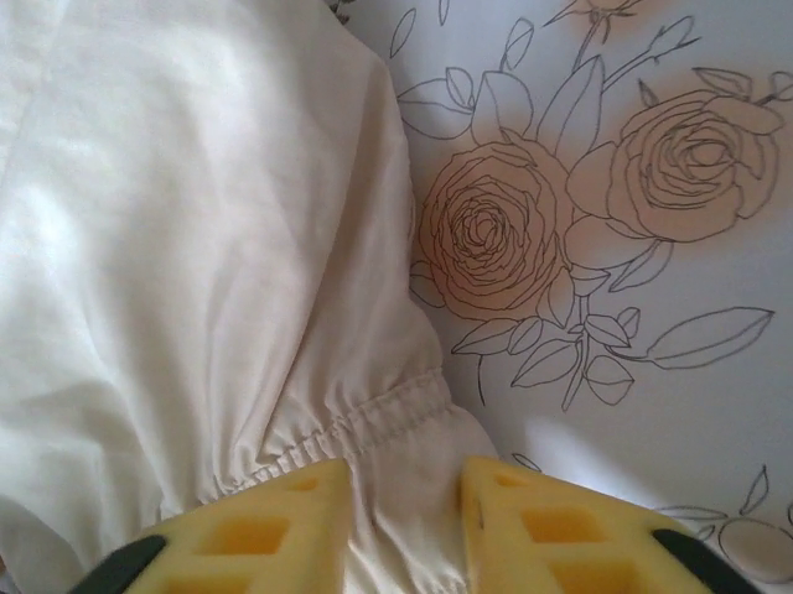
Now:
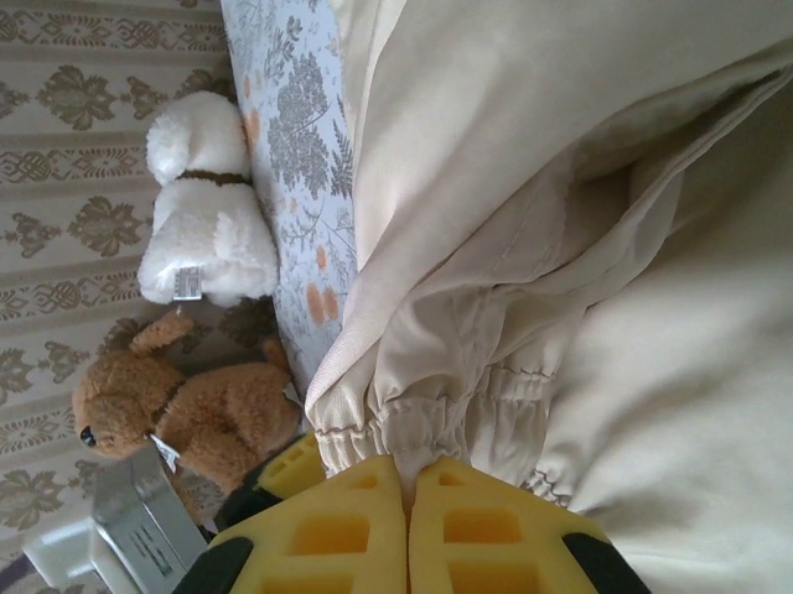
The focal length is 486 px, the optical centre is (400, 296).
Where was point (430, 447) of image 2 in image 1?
moved
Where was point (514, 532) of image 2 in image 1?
on the gripper
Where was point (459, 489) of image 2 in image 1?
on the gripper
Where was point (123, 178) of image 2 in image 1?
out of view
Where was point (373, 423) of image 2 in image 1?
moved
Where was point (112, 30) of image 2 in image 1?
out of view
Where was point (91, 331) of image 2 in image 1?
out of view
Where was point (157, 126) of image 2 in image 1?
out of view
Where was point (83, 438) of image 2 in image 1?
out of view
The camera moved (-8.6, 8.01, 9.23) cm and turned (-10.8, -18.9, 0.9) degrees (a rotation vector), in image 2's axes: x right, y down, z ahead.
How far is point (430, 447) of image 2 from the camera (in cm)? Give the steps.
In image 1: it moved, so can't triangulate
Depth by eye ≈ 8.9 cm
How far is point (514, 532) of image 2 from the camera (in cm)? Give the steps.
In image 1: it moves with the camera, so can't triangulate
Depth by eye ≈ 6.7 cm
